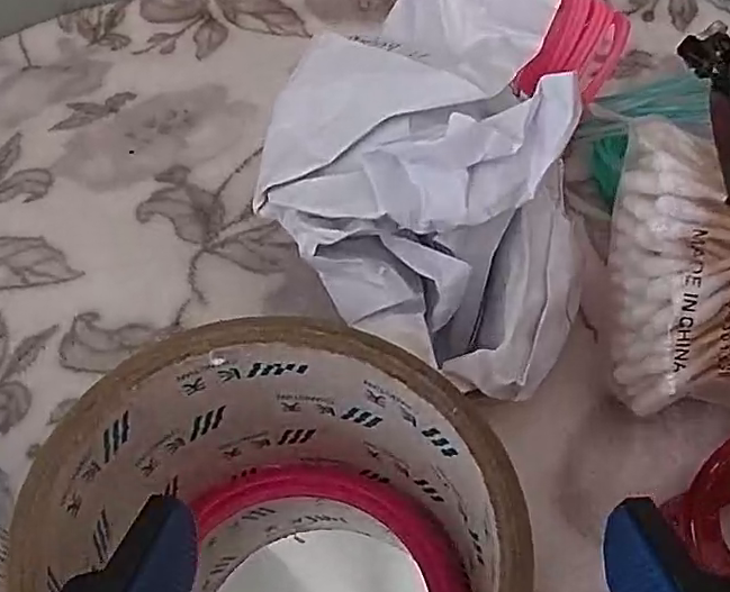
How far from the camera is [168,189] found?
22.7cm

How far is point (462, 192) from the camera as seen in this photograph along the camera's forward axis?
121mm

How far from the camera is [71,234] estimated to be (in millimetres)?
217

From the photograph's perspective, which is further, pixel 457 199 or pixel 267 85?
pixel 267 85

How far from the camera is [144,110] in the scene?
25.7 cm

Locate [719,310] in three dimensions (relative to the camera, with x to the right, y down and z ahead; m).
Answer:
(0.075, 0.003, 0.134)

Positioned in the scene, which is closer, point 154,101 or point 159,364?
point 159,364

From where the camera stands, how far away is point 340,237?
126 millimetres

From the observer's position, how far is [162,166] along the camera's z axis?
234 millimetres

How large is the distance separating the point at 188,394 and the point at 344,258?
0.039 m

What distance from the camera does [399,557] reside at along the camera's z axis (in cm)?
14.5

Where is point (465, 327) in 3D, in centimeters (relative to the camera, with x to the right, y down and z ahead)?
(2.0, 0.6, 13.6)

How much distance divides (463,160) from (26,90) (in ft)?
0.800

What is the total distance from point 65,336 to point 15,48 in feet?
0.649

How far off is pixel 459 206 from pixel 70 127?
0.649ft

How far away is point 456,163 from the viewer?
0.120m

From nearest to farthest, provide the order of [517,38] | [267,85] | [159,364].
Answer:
1. [159,364]
2. [517,38]
3. [267,85]

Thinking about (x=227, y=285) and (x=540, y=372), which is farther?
(x=227, y=285)

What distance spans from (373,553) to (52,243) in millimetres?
147

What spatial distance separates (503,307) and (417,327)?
0.063 ft

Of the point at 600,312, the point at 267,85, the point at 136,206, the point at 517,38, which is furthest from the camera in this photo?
the point at 267,85

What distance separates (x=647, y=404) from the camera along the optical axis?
0.152 meters

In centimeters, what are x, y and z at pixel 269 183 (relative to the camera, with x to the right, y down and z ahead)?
(-2.0, -2.3, 14.0)
